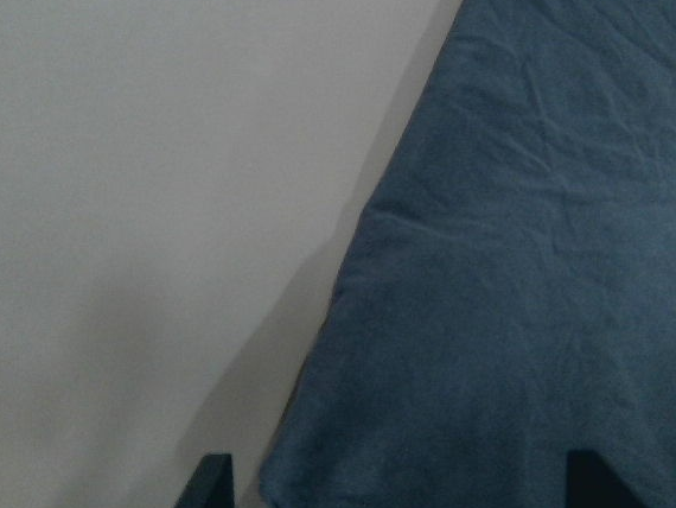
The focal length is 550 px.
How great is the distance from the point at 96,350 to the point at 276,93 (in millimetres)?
114

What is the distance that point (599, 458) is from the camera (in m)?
0.13

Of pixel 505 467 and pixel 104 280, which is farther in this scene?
pixel 505 467

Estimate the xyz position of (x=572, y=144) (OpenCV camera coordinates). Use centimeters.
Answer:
(13.1, -6.2, 30.6)

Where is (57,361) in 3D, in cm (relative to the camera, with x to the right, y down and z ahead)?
(-8.8, 3.4, 17.6)

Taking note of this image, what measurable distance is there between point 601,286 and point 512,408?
97mm

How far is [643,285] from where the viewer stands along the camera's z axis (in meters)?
0.32

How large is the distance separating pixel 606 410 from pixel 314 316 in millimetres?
176

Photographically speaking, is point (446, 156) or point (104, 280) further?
point (446, 156)

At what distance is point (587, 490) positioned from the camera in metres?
0.13

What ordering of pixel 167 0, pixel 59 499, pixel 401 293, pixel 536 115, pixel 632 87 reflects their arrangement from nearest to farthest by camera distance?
pixel 59 499, pixel 167 0, pixel 401 293, pixel 536 115, pixel 632 87

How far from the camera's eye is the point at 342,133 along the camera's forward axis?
23.1 centimetres

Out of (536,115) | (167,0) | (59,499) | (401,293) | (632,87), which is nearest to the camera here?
(59,499)

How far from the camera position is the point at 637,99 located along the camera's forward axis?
1.135 feet

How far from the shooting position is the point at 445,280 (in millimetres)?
242

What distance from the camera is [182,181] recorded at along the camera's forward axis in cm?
19.2

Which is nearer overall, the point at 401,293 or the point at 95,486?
the point at 95,486

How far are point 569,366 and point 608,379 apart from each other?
0.03m

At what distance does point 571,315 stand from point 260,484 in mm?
179

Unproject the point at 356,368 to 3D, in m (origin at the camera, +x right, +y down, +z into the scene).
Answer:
(0.007, 0.045, 0.218)

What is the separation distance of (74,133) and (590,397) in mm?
264

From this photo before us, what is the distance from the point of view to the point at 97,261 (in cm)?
18.3

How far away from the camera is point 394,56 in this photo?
9.93 inches
